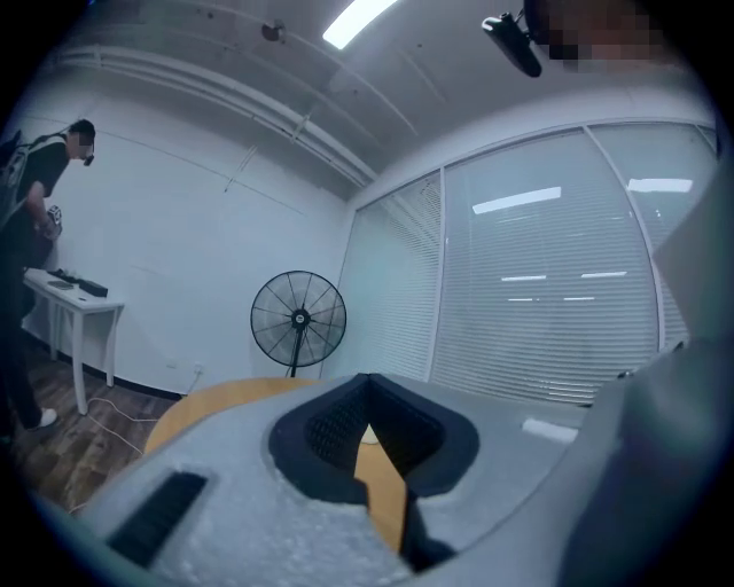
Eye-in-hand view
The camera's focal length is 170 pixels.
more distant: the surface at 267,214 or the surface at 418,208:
surface at 267,214
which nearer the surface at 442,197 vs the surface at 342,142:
surface at 442,197
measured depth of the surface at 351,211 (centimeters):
208
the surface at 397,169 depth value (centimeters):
165
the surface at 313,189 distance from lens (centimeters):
193
